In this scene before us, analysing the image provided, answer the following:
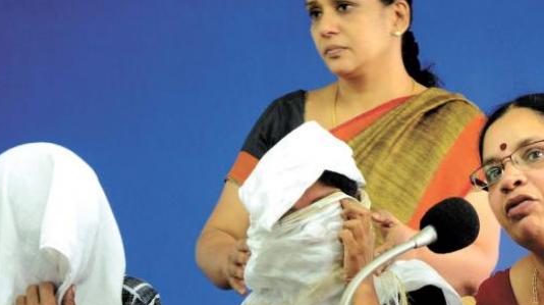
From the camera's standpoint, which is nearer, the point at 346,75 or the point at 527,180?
the point at 527,180

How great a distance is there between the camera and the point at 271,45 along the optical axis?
6433 millimetres

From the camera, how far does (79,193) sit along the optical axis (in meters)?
5.13

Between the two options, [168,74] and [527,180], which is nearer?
[527,180]

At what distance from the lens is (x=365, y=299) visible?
488cm

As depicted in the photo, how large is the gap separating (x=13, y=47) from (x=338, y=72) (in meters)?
0.85

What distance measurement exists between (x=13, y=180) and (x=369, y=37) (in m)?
1.23

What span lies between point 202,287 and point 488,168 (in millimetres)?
974

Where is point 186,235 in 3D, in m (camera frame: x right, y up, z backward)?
(-0.19, -0.18, -6.20)

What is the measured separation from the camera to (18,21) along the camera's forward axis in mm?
6646

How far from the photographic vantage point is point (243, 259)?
586 cm

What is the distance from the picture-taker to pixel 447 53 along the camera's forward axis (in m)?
6.25

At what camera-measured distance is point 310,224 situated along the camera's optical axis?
5.02 metres

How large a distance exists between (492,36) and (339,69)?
0.35 meters

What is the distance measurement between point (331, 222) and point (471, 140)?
3.21ft

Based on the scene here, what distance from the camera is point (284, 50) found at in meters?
6.39

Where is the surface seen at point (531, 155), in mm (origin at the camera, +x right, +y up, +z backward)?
(476, -6, -5177)

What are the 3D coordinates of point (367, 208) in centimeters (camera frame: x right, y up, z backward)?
(17, -10, -518)

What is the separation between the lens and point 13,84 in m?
6.57

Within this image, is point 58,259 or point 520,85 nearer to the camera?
point 58,259

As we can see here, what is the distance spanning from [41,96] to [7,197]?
1434 millimetres
